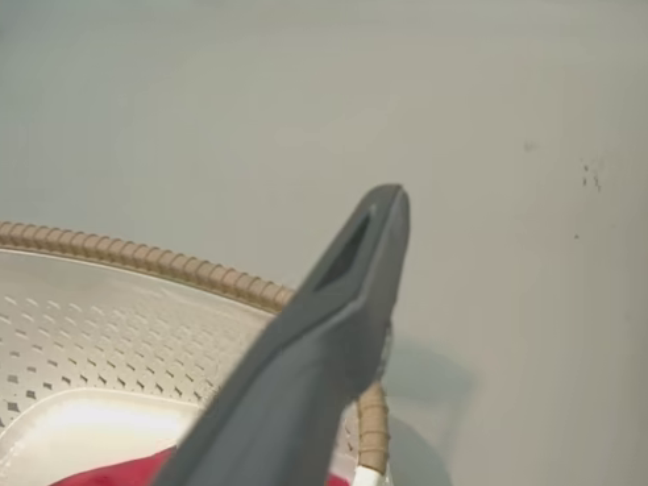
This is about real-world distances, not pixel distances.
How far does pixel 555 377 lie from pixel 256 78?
0.38 meters

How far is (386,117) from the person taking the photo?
53.5 cm

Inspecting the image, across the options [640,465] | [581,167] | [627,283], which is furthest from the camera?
[581,167]

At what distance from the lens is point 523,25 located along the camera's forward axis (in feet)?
1.83

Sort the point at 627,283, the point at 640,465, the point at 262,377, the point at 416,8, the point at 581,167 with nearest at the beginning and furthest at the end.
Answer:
the point at 262,377 → the point at 640,465 → the point at 627,283 → the point at 581,167 → the point at 416,8

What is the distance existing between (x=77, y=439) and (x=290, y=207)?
19.0 centimetres

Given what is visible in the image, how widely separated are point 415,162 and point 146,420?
0.793 feet

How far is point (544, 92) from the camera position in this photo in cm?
50.5

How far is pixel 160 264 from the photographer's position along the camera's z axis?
308 millimetres

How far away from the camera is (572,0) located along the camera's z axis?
559 millimetres

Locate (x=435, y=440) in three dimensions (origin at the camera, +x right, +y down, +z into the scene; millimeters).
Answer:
(64, 114, 385)

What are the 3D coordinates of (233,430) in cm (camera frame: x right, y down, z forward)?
(-0.8, 1.9, 7.4)

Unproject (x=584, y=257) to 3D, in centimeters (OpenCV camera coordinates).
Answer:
(17.2, 1.3, 41.5)

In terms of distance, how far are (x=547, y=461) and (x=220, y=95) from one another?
408 mm

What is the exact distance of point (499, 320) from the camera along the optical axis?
41.0 centimetres

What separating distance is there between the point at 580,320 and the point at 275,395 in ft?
1.17

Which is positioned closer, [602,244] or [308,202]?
[602,244]

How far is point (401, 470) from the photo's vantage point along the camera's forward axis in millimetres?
382

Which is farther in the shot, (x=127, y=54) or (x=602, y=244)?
(x=127, y=54)

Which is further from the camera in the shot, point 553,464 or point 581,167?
point 581,167

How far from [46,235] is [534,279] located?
0.27 m

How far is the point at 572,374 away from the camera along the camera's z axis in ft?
1.24

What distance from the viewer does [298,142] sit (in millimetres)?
545
